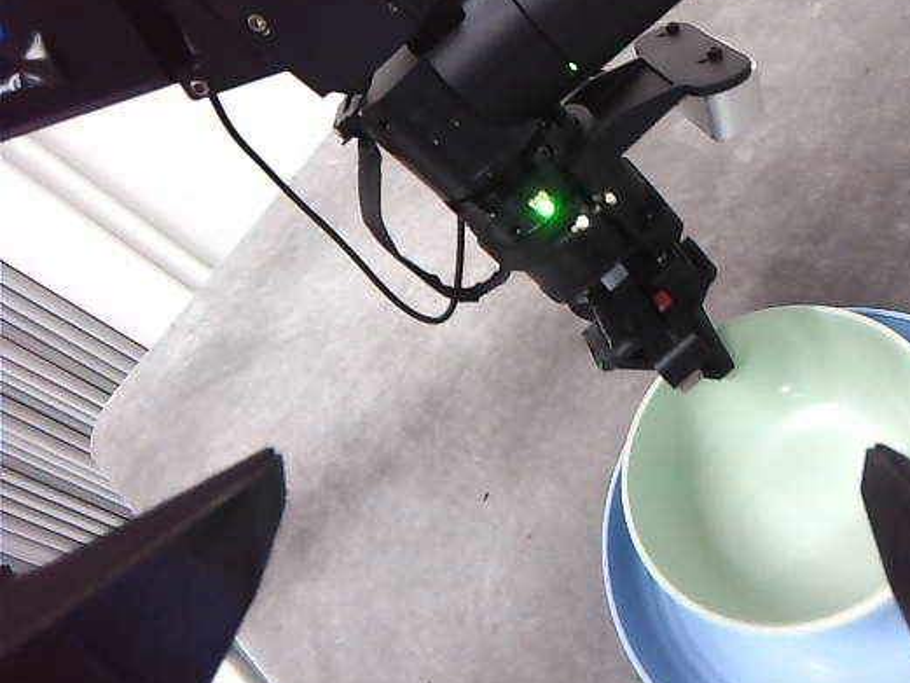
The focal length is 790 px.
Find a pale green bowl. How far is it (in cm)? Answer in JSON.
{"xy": [746, 521], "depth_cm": 33.7}
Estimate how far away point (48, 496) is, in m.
1.331
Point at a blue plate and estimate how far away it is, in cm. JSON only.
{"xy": [689, 659], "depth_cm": 33.4}
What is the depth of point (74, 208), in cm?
127.3
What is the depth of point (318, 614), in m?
0.469
